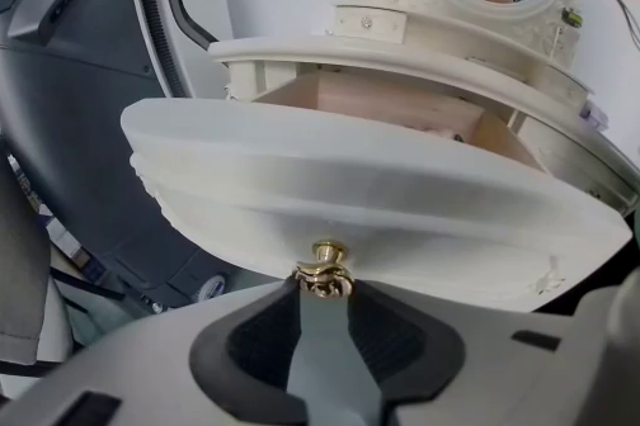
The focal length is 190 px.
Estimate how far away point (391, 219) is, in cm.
8.4
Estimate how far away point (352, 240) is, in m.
0.096
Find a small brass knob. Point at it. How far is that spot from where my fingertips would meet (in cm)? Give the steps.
Where the fingertips would meet: at (334, 277), depth ≈ 11.0 cm
Small brass knob: at (326, 273), depth ≈ 9.4 cm
Forward = object depth - fingertip depth = 9.4 - 11.0 = -1.6 cm
Right of the fingertips ≈ -0.5 cm
Down from the fingertips ≈ -1.0 cm
Straight-line distance = sqrt(forward^2 + right^2 + down^2) = sqrt((-1.6)^2 + (-0.5)^2 + (-1.0)^2) = 2.0 cm
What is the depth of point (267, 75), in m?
0.302
